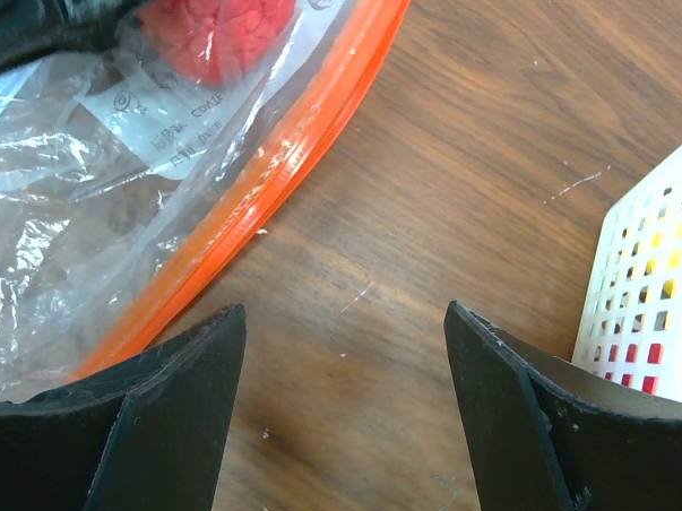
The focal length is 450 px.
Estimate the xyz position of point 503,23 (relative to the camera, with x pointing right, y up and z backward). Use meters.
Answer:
(0.085, 0.122, -0.230)

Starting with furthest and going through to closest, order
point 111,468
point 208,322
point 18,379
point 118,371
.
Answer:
1. point 18,379
2. point 208,322
3. point 118,371
4. point 111,468

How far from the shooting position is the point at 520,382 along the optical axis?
0.083 metres

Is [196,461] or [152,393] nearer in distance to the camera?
[152,393]

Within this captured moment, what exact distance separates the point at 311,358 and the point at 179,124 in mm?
120

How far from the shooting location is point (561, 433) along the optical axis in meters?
0.068

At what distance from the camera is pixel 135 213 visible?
19.4 cm

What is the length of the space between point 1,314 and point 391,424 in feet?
0.556

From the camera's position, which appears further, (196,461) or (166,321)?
(166,321)

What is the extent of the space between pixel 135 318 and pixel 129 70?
111mm

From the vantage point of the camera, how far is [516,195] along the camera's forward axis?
218 mm

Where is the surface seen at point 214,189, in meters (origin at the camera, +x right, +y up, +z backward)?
(-0.056, 0.029, -0.199)

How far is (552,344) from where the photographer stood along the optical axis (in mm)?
210

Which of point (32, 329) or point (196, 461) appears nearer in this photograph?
point (196, 461)

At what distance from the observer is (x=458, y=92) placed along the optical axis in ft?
0.728

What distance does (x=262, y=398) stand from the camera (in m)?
0.190

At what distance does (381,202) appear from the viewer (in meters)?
0.209

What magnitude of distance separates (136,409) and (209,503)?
2.10 inches

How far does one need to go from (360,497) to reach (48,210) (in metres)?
0.181

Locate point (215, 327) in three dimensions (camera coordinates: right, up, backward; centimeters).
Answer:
(-3.3, -1.9, -11.8)

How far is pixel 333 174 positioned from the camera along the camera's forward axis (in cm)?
20.8

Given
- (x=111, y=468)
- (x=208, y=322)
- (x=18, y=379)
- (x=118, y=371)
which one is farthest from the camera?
(x=18, y=379)

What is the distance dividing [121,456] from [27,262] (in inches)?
6.07
